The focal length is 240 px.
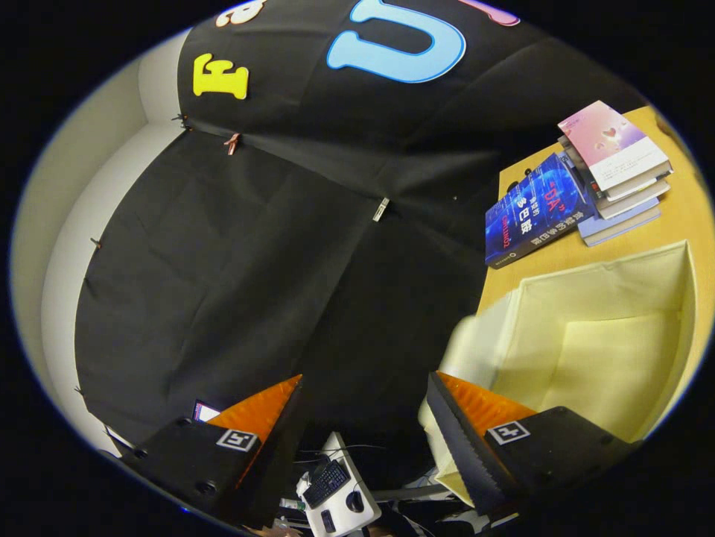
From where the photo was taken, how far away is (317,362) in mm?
840

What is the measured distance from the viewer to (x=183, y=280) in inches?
32.08

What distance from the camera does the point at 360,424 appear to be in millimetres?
811

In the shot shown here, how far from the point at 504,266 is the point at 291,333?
2.422ft

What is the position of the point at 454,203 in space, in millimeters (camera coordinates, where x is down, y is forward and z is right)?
(-298, 890, 383)

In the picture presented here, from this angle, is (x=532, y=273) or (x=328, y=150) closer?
(x=532, y=273)

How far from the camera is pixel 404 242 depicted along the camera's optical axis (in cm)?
94.9

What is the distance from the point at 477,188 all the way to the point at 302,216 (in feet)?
2.249

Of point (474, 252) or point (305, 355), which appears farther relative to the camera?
point (474, 252)

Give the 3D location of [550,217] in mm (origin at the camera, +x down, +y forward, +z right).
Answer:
(-103, 307, 318)

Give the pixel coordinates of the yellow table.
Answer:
(687,215)

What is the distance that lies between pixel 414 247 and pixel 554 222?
658 mm

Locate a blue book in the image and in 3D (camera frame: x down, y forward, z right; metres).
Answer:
(534, 209), at (-0.129, 0.355, 0.324)

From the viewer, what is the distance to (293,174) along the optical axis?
950mm

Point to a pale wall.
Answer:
(57,224)

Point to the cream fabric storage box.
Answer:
(687, 298)

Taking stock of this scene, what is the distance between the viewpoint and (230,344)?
806 millimetres

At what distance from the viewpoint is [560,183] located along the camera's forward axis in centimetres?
28.7

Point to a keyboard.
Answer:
(327, 482)

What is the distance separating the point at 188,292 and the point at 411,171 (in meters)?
1.017

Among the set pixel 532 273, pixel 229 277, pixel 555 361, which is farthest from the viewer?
pixel 229 277

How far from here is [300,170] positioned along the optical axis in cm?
95.7
